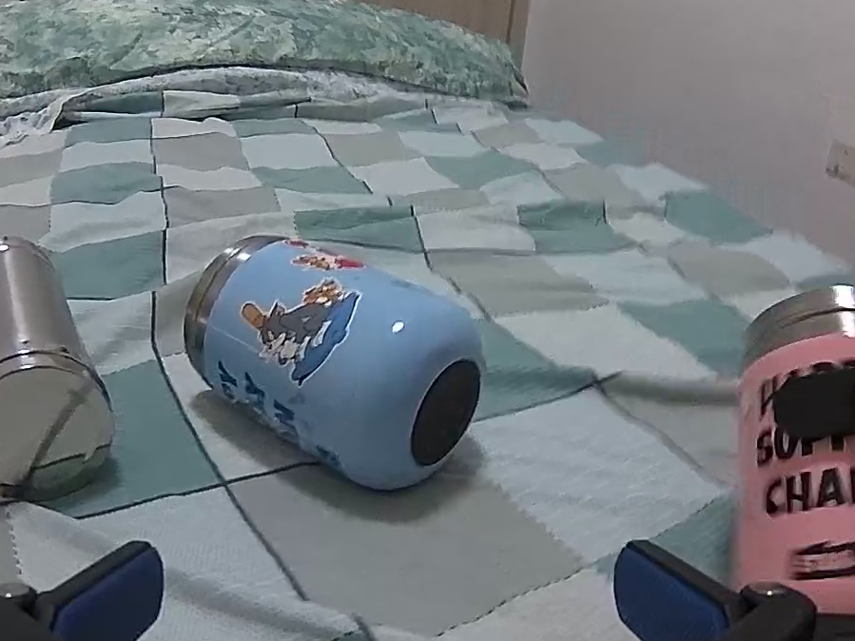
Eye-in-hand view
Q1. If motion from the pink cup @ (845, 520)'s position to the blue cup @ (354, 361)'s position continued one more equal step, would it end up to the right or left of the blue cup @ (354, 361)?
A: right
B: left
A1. B: left

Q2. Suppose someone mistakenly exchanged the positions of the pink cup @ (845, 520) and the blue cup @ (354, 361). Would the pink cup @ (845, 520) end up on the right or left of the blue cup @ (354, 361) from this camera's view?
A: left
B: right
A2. A: left

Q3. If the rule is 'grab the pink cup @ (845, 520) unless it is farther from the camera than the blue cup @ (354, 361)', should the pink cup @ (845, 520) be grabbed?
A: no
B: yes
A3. B: yes

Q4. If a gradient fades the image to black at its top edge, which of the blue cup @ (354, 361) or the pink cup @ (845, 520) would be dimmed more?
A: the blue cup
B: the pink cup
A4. A: the blue cup

